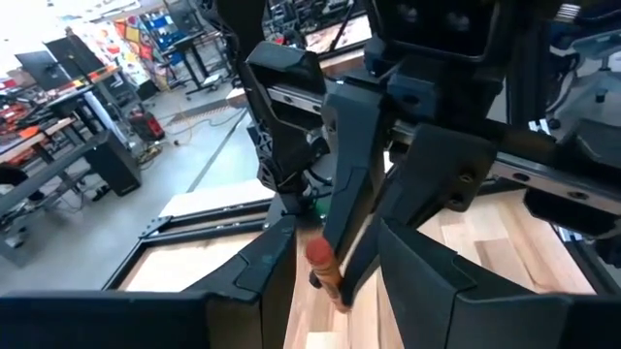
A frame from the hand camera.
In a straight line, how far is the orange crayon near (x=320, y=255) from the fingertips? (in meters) 0.012 meters
